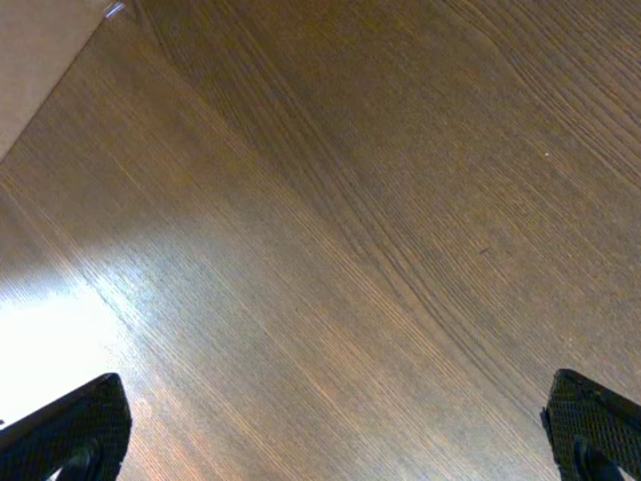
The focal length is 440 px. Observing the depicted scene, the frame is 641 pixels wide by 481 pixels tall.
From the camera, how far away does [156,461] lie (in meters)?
0.404

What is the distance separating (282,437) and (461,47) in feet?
1.117

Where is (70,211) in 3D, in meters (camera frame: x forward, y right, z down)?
(0.408, -0.230, -0.026)

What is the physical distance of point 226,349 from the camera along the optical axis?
0.376 meters

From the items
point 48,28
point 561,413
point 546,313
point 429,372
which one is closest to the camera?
point 561,413

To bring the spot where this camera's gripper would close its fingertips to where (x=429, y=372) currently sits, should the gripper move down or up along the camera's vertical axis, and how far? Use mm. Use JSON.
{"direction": "down", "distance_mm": 68}

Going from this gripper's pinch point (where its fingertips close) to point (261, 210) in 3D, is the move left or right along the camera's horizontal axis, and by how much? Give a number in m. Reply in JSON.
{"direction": "left", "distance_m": 0.052}

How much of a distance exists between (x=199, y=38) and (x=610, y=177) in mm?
333

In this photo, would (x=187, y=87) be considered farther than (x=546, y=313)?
Yes

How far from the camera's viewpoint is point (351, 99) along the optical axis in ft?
1.091

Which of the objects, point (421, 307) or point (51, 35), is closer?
point (421, 307)

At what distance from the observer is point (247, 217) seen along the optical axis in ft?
1.188

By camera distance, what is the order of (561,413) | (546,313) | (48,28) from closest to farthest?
(561,413), (546,313), (48,28)

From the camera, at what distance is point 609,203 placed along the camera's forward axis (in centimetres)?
29.0

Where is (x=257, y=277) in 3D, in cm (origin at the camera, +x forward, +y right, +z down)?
(36.4, -5.2, 3.1)

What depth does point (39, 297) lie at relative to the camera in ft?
1.393

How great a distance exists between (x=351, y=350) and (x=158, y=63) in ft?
0.952

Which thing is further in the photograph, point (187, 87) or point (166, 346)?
point (166, 346)

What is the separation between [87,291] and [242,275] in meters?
0.157

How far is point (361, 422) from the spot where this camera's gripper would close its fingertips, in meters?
0.280

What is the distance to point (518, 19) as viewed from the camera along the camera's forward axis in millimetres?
297

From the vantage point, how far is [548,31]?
0.960ft

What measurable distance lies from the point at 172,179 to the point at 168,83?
0.081 m

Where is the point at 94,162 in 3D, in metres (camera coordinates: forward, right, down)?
(0.397, -0.203, -0.070)

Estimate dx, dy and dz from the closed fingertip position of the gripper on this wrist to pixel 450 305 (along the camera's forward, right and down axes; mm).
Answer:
(228, 95, 15)

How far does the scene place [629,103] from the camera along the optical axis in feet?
0.925

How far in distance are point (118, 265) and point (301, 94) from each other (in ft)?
0.733
